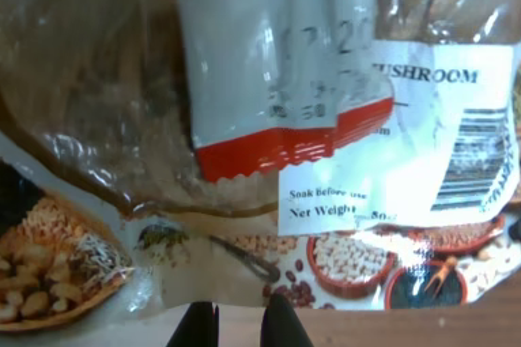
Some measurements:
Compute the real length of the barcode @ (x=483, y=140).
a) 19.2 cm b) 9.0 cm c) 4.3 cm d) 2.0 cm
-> d
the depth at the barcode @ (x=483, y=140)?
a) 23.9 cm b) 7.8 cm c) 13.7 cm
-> b
